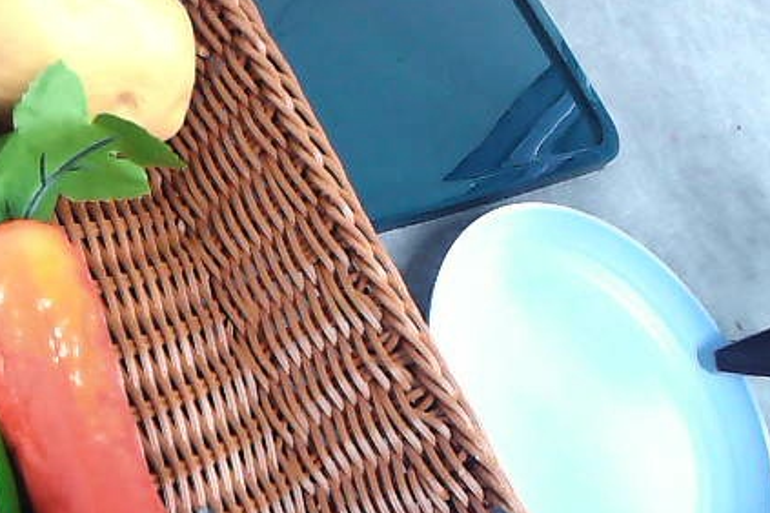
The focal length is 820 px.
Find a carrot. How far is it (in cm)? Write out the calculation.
Pixel: (20, 306)
Opposite edges: (0, 428), (119, 374)
Apparent span = √((119 − 0)² + (428 − 374)²) = 131 px
Actual span ≈ 3.3 cm
Distance from the camera = focal length × actual span / apparent span = 820 × 3.3 / 131 = 20.7 cm
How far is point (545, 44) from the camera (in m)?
0.483
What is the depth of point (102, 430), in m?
0.221
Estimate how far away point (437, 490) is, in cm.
26.2
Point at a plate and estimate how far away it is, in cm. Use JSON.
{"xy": [576, 342], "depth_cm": 39.9}
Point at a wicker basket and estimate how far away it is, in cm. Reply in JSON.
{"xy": [295, 399], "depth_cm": 28.0}
